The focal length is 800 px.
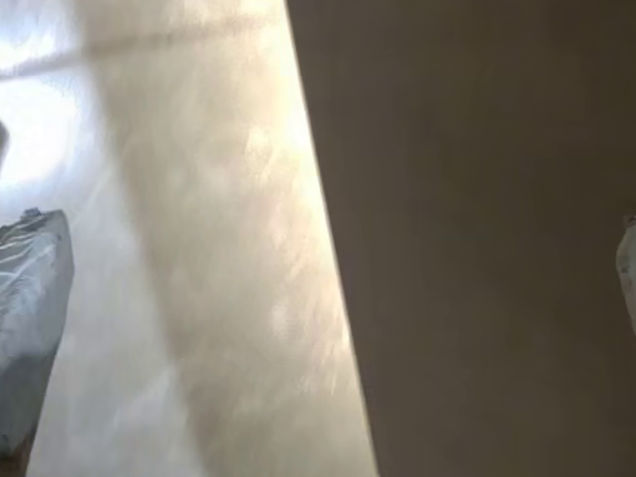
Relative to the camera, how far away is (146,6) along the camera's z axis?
58.1 cm

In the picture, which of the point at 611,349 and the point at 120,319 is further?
the point at 120,319

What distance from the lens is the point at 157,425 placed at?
0.629 metres

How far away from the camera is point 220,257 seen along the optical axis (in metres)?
0.632

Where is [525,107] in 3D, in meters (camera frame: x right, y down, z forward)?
(0.068, -0.042, 0.272)

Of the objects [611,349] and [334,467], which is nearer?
[611,349]

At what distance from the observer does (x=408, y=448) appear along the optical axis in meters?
0.433

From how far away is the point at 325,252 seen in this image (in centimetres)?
67.1

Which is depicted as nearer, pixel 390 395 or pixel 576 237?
pixel 576 237

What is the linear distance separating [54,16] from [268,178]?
0.195 metres

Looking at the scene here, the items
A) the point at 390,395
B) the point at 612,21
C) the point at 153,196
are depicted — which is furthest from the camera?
the point at 153,196

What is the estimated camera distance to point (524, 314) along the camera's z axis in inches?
12.03

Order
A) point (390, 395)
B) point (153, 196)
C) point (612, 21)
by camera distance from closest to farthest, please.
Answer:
point (612, 21)
point (390, 395)
point (153, 196)

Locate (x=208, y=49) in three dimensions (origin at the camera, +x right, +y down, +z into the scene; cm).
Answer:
(-8.1, -13.9, 60.5)

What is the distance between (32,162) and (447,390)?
0.342m

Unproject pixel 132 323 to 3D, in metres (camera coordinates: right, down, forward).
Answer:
(-0.141, 0.065, 0.609)

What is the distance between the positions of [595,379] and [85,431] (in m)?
0.436

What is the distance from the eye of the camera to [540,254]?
0.285 metres

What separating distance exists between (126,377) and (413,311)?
0.307m

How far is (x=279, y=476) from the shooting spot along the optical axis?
68.2cm

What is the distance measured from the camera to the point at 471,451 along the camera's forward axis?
37.4cm

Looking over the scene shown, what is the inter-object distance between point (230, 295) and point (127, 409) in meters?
0.119

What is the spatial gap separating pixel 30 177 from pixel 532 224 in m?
0.393
